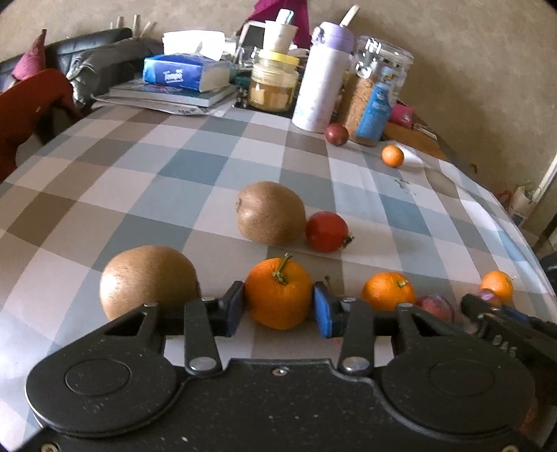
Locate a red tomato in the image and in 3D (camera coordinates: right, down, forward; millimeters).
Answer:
(326,231), at (36, 4, 203)

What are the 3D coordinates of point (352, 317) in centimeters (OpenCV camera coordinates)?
(2.5, 3.2, 8.5)

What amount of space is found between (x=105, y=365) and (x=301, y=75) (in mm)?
526

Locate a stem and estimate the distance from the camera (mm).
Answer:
[281, 272], 143 mm

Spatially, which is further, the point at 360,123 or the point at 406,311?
the point at 360,123

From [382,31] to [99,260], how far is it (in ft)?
5.32

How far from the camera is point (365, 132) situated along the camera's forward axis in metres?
0.41

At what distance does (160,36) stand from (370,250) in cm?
173.6

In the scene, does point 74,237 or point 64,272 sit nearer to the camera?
point 64,272

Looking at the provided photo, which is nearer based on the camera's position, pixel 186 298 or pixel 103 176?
pixel 186 298

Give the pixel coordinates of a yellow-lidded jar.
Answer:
(273, 82)

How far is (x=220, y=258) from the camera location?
0.19 metres

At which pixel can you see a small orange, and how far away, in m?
[392, 155], 0.381 m

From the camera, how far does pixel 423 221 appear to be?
0.30 m

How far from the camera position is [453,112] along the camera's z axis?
131.1cm

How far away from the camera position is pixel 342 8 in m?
1.02

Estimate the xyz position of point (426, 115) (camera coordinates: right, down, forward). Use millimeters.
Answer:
(933, -709, 1362)

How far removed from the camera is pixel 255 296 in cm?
14.0

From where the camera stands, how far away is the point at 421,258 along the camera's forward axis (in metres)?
0.24

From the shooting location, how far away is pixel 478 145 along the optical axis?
55.43 inches

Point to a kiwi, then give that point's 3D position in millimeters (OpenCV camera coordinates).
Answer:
(148, 280), at (-63, 26, 110)

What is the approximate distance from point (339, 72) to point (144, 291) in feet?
1.32

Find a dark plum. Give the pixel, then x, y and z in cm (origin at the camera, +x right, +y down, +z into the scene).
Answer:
[337, 135], at (8.7, -14.2, 37.9)
